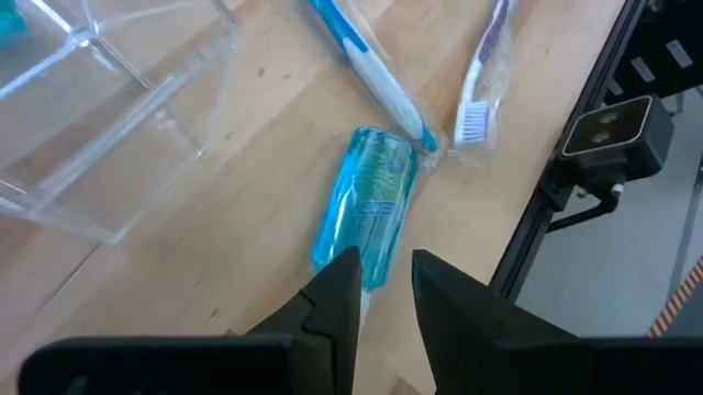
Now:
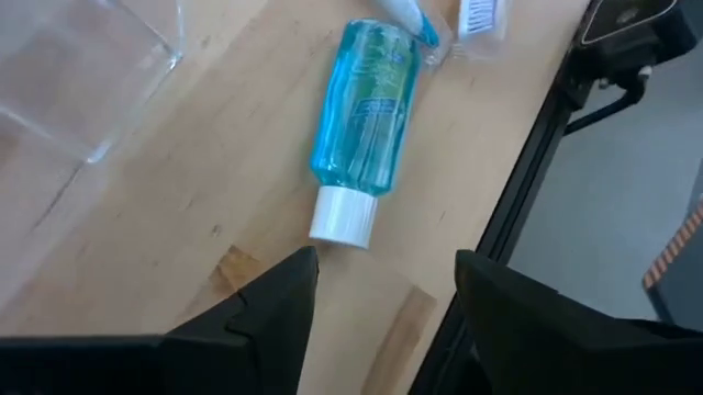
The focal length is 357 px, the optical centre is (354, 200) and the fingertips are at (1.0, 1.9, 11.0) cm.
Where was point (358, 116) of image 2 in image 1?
[359, 217]
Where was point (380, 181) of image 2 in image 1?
[375, 277]
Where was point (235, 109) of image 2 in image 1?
[247, 197]
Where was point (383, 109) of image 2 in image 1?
[381, 211]
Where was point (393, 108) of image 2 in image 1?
[391, 209]
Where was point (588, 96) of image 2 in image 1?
[568, 200]
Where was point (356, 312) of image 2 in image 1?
out of view
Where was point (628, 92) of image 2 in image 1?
[603, 203]
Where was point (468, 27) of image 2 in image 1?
[463, 137]
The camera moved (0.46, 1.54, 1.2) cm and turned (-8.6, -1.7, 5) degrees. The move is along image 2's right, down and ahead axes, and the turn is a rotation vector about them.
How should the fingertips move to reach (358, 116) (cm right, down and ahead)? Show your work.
Same point in image 1: (359, 217)
Lens distortion: small
Corrected for the turn = (359, 217) rotated by (8.6, 1.7, -5) degrees = (369, 162)
Parallax in y = 162 - 116 = 46 px
Pixels from centre = 162 - 200 = -38 px
Depth = (focal length * move down - pixels from centre * move ahead) / parallax = (357 * 1.54 - (-38) * 1.2) / 46 = (549.78 - (-45.6)) / 46 = 595.38 / 46 = 12.9 cm
Right of the camera = (x - centre x) * depth / focal length = (358 - 354) * 12.9 / 357 = 0.1 cm
Down from the camera = (y - centre y) * depth / focal length = (116 - 200) * 12.9 / 357 = -3.0 cm
From the fingertips = (right, down, depth) - fingertips = (0.1, -3.0, 12.9) - (1.0, 1.9, 11.0) = (-0.9, -4.9, 1.9) cm
Is that point where the fingertips would close? no
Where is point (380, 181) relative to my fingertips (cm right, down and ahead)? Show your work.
Same point in image 1: (375, 277)
Lens distortion: small
Corrected for the turn = (375, 277) rotated by (8.6, 1.7, -5) degrees = (389, 220)
Parallax in y = 220 - 181 = 39 px
Pixels from centre = 220 - 200 = 20 px
Depth = (focal length * move down - pixels from centre * move ahead) / parallax = (357 * 1.54 - 20 * 1.2) / 39 = (549.78 - 24) / 39 = 525.78 / 39 = 13.5 cm
Right of the camera = (x - centre x) * depth / focal length = (380 - 354) * 13.5 / 357 = 1.0 cm
Down from the camera = (y - centre y) * depth / focal length = (181 - 200) * 13.5 / 357 = -0.7 cm
From the fingertips = (right, down, depth) - fingertips = (1.0, -0.7, 13.5) - (1.0, 1.9, 11.0) = (0.0, -2.6, 2.5) cm
Is that point where the fingertips would close? no
